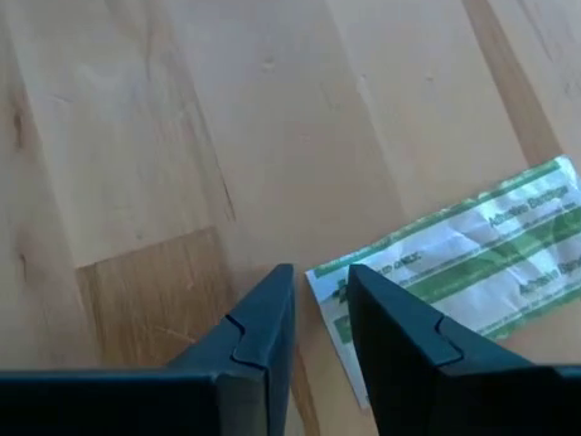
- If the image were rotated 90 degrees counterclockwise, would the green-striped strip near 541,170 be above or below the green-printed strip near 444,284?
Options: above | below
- above
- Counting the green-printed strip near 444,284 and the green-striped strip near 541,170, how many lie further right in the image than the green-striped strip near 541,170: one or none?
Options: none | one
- none
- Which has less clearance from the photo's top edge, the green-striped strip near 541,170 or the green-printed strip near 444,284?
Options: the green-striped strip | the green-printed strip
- the green-striped strip
